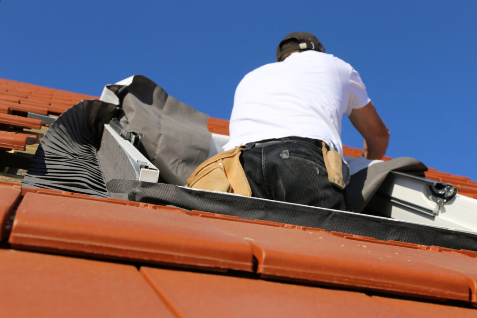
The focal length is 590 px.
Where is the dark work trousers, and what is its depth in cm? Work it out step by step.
Location: (291, 173)
Edge pixels: (242, 151), (343, 196)
Apparent size = √((343 - 242)² + (196 - 151)²) = 111 px
Physical size ≈ 39.4 cm
Distance from the camera = focal length × physical size / apparent size = 590 × 39.4 / 111 = 209.4 cm
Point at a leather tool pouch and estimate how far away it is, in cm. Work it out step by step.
Location: (221, 174)
Edge pixels: (189, 177), (244, 172)
Apparent size = √((244 - 189)² + (177 - 172)²) = 55 px
Physical size ≈ 20.1 cm
Distance from the camera = focal length × physical size / apparent size = 590 × 20.1 / 55 = 215.6 cm
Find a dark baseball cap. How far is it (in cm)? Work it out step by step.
Location: (301, 43)
Edge pixels: (276, 47), (319, 41)
Apparent size = √((319 - 276)² + (47 - 41)²) = 43 px
Physical size ≈ 18.8 cm
Distance from the camera = focal length × physical size / apparent size = 590 × 18.8 / 43 = 258.0 cm
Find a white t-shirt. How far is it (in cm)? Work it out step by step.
Location: (296, 99)
Edge pixels: (231, 118), (361, 82)
Apparent size = √((361 - 231)² + (118 - 82)²) = 135 px
Physical size ≈ 54.1 cm
Distance from the camera = focal length × physical size / apparent size = 590 × 54.1 / 135 = 236.4 cm
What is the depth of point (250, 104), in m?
2.383
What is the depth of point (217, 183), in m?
2.093
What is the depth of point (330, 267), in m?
1.220
